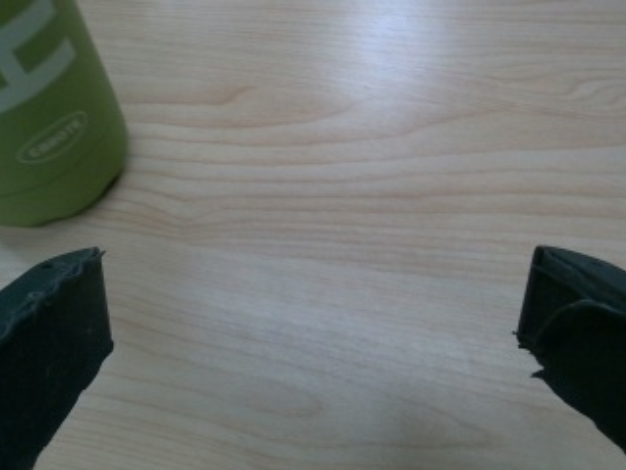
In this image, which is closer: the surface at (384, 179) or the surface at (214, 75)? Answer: The surface at (384, 179) is nearer.
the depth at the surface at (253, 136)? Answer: Roughly 18.7 cm.
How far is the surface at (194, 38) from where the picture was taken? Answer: It's 22.3 cm away.
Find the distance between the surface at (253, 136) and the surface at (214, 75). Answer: Best guess: 4.6 cm.
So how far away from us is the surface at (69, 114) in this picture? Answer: 13.5 cm, roughly.
